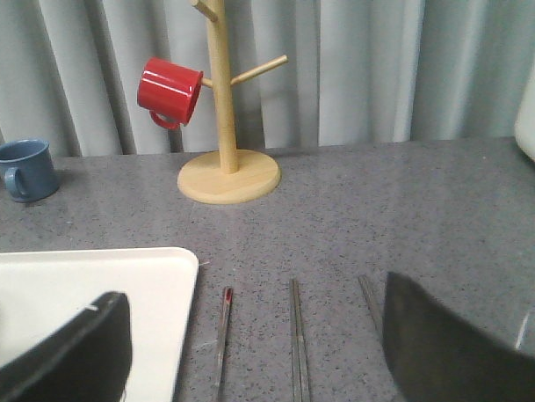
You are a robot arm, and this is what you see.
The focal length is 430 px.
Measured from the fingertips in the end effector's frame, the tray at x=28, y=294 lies 22.8 centimetres left, 16.9 centimetres down and 27.6 centimetres forward.
